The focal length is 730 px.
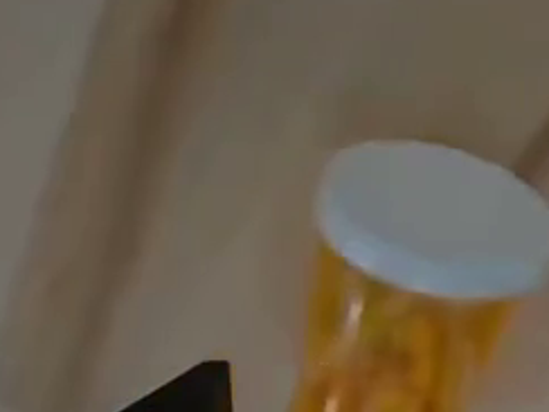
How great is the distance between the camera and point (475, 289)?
0.123 m

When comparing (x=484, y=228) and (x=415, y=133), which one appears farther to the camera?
(x=415, y=133)

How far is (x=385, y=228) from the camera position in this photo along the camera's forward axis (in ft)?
0.413

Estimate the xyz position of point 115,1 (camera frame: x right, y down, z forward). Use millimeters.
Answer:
(-32, -42, 157)

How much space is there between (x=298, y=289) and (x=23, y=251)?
7.0 centimetres

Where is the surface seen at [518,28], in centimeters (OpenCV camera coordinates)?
(4.8, -3.5, 14.2)

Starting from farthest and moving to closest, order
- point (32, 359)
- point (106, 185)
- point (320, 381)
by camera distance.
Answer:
point (32, 359) → point (106, 185) → point (320, 381)

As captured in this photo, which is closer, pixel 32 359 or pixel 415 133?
pixel 415 133

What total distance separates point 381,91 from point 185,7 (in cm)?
4.3

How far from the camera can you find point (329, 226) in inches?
5.07

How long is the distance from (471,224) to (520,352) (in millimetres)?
56

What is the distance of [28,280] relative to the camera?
0.637ft

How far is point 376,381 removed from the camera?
138 mm

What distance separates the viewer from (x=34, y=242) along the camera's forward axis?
188 millimetres

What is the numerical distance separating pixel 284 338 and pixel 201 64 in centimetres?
7.1

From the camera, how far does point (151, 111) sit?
166mm

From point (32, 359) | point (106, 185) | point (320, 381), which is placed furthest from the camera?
point (32, 359)

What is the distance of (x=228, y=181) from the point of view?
0.170 metres

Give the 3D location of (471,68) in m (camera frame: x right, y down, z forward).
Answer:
(0.040, -0.028, 0.147)

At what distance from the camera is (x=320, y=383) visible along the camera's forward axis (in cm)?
14.6

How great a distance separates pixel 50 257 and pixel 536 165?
12.0 cm

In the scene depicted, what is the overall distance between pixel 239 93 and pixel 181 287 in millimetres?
53

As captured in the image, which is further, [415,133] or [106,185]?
[106,185]
